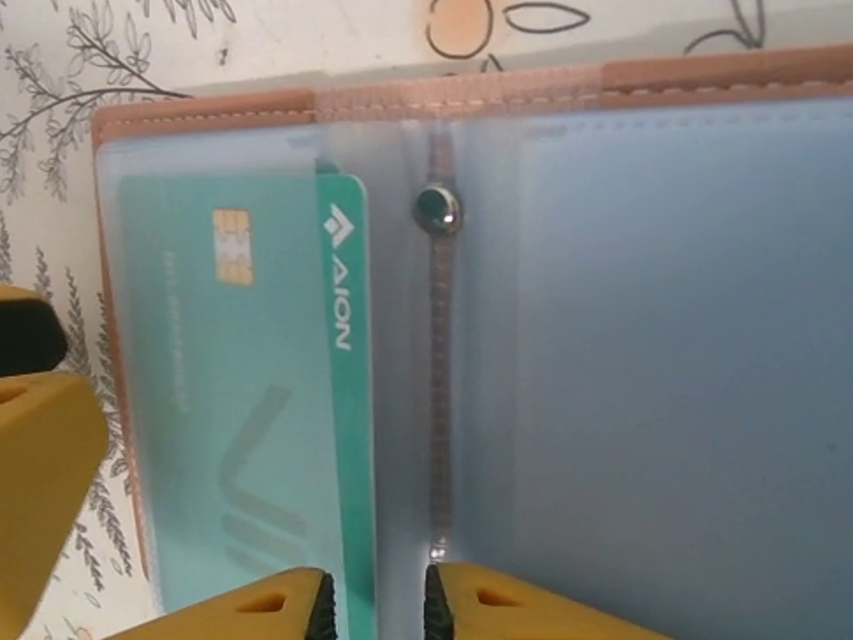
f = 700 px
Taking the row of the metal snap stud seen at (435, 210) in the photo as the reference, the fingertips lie below it.
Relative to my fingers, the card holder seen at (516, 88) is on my right.
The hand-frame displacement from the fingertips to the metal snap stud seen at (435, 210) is 0.7 centimeters right, 4.8 centimeters up and 2.0 centimeters forward.
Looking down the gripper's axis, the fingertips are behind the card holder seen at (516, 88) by 1.9 centimeters.
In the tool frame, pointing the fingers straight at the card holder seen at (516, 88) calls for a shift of 1.6 centimeters right and 6.3 centimeters up.
